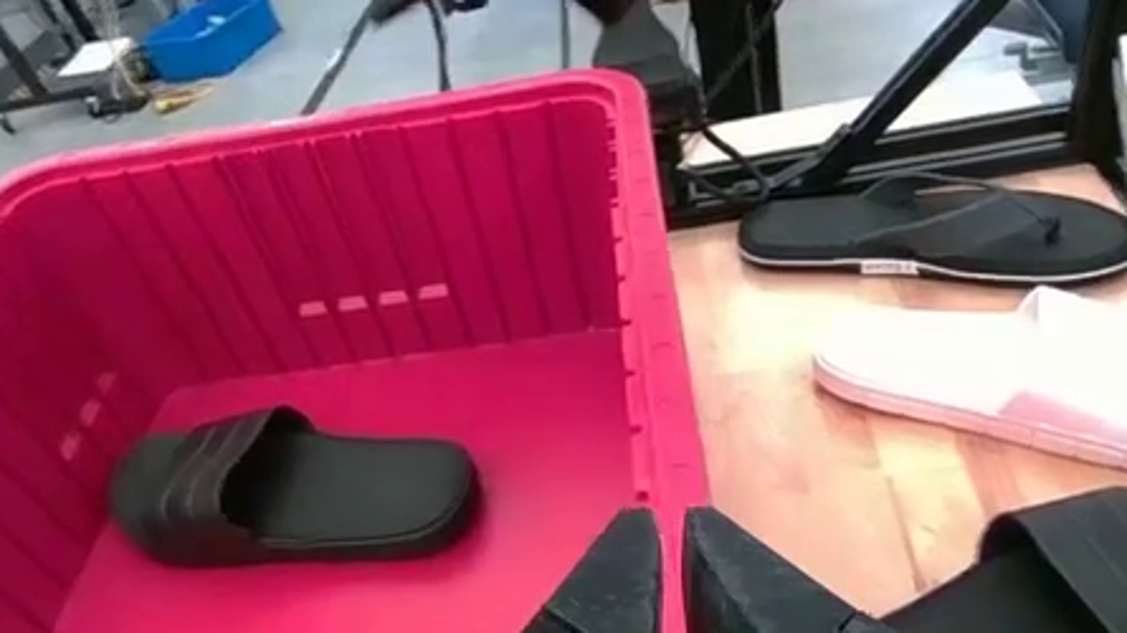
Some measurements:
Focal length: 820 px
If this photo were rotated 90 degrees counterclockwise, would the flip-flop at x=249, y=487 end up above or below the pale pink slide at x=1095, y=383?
below
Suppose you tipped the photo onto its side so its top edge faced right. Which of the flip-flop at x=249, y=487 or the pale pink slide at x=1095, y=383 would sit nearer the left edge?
the flip-flop
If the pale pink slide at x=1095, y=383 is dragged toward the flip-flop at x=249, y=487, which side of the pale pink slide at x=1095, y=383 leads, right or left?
left
